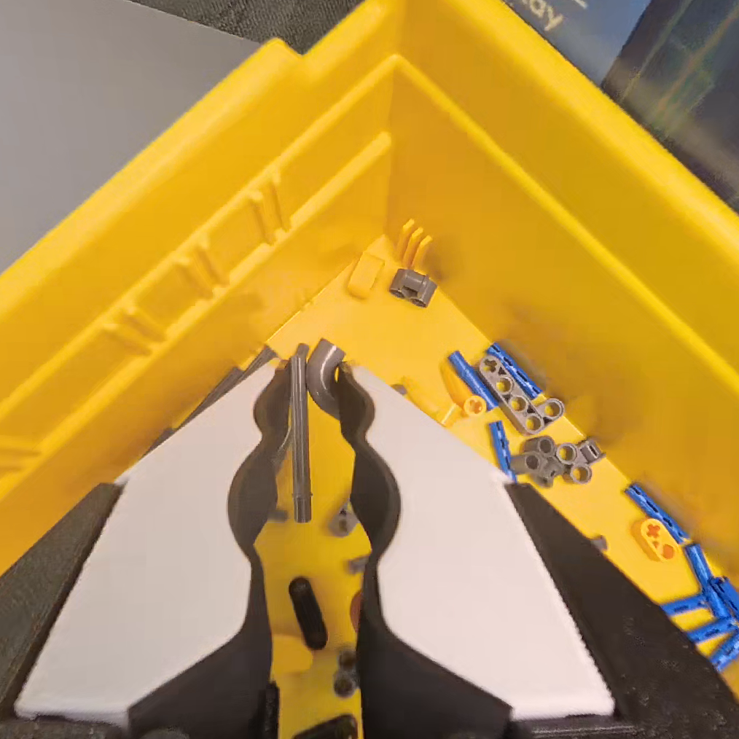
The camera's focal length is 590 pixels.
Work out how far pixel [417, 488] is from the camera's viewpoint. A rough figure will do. Roughly 0.09 m
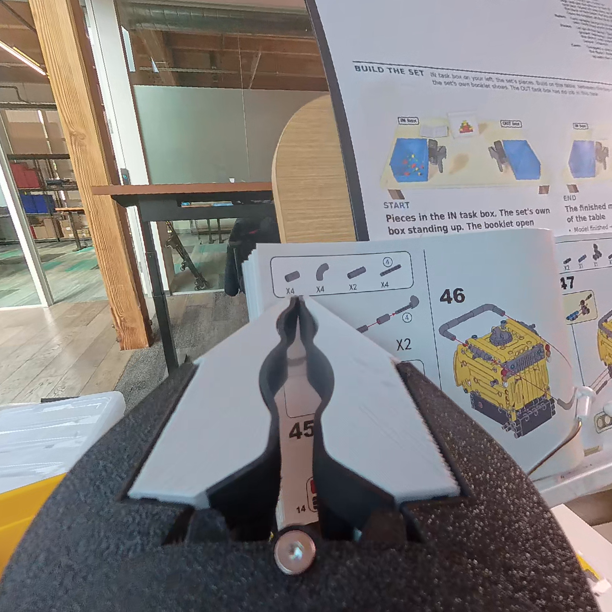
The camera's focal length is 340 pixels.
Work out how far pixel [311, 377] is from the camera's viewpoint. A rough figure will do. Roughly 0.11 m
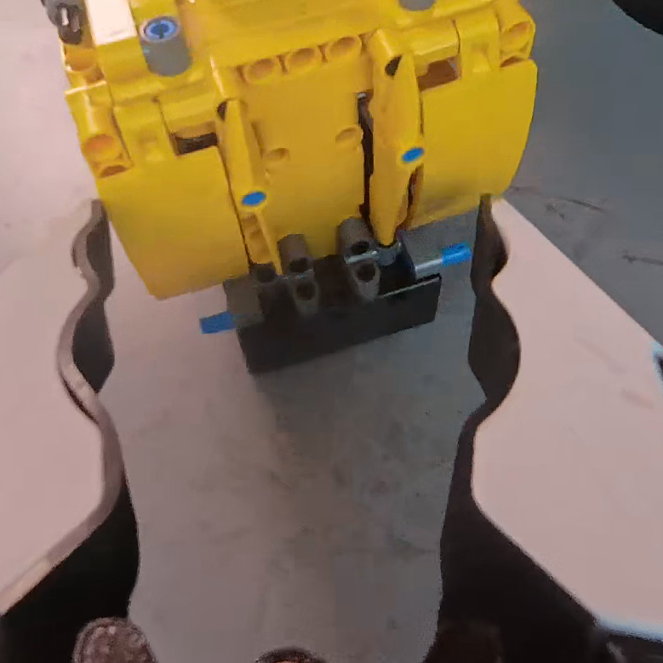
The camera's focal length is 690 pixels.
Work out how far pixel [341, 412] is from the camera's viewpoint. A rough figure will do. Roughly 0.19 m
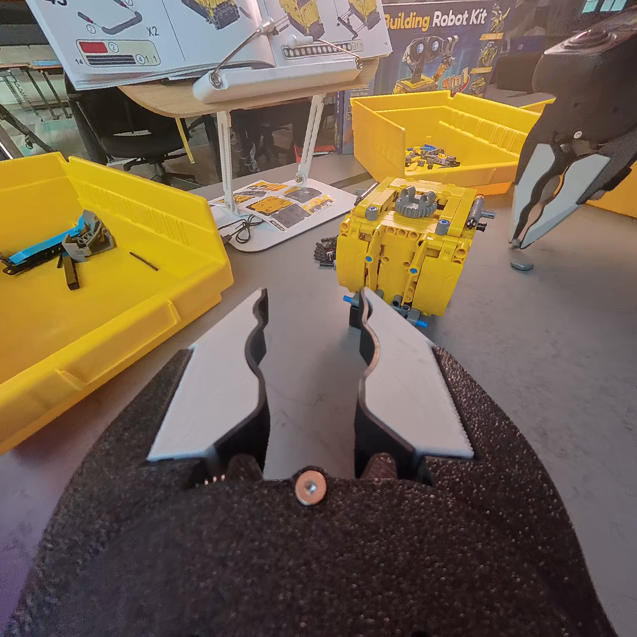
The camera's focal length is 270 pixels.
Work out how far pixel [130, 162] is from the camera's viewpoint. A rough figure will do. Roughly 1.86 m
